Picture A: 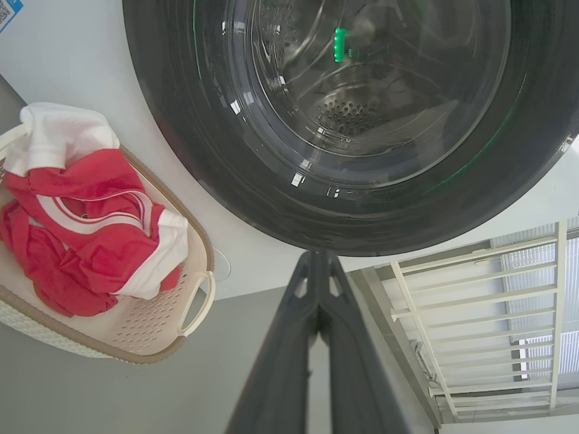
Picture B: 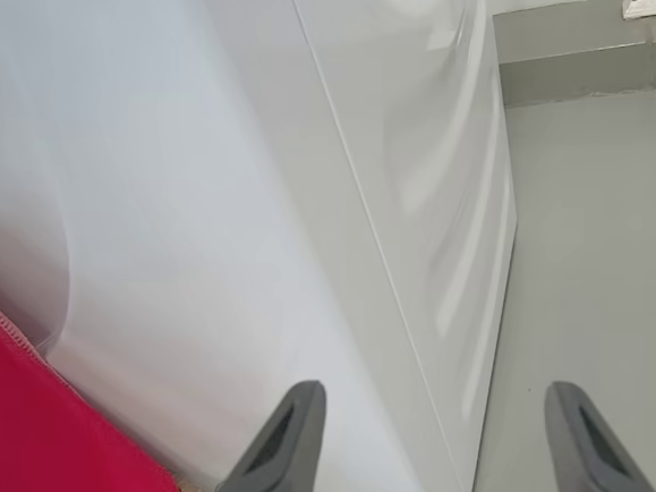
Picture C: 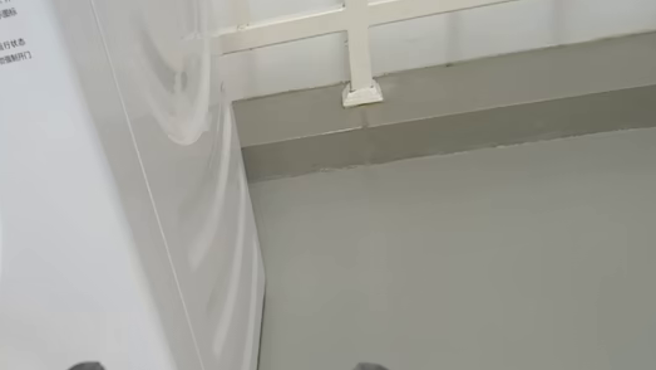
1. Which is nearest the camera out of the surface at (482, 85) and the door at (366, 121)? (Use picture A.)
the surface at (482, 85)
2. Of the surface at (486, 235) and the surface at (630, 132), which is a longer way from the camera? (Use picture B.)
the surface at (630, 132)
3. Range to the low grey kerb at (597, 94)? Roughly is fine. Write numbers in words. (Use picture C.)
one hundred thirteen centimetres
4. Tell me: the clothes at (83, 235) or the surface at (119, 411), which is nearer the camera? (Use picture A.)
the clothes at (83, 235)
